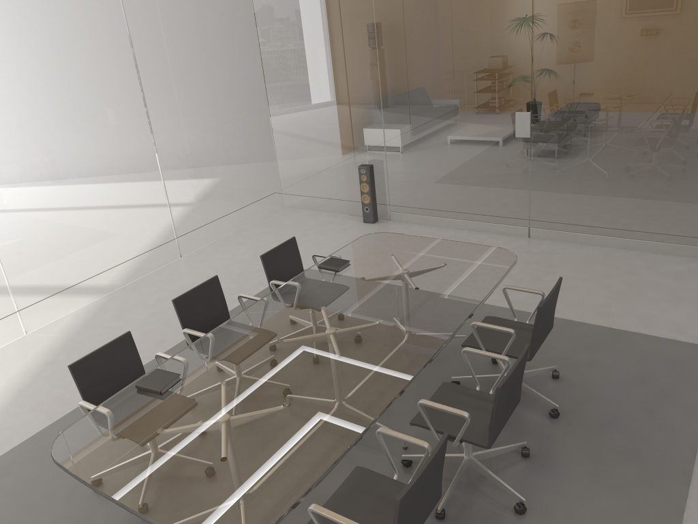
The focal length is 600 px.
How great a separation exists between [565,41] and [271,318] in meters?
3.81

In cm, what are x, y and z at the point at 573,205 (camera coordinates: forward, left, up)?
(604, -225, 57)

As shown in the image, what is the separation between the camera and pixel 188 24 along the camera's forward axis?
6.57 meters

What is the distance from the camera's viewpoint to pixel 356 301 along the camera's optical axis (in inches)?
154

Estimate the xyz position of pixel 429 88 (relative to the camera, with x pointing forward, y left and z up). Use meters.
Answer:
(6.42, -0.86, 1.84)

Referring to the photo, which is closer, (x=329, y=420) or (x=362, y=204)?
(x=329, y=420)

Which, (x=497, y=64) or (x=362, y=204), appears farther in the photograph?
(x=362, y=204)

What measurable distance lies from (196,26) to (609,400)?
5.59 metres

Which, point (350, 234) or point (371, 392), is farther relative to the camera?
point (350, 234)

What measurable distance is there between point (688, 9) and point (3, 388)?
6.26m

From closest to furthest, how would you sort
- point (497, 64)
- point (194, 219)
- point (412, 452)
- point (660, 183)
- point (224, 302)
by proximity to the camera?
point (412, 452) → point (224, 302) → point (660, 183) → point (497, 64) → point (194, 219)

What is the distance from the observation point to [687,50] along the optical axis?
5014 mm

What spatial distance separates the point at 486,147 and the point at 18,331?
4878 mm

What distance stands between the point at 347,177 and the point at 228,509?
553 centimetres

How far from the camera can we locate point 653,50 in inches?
203

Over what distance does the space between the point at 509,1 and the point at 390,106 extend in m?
1.68

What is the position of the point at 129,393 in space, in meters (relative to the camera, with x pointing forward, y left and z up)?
(3.20, 1.17, -0.70)

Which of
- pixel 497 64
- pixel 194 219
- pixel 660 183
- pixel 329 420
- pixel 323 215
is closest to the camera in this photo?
pixel 329 420

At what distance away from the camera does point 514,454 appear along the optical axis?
3.51 metres

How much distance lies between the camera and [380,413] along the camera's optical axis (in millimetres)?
2834

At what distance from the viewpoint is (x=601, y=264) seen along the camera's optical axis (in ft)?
18.6

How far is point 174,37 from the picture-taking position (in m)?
6.45

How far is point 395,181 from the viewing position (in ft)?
23.4
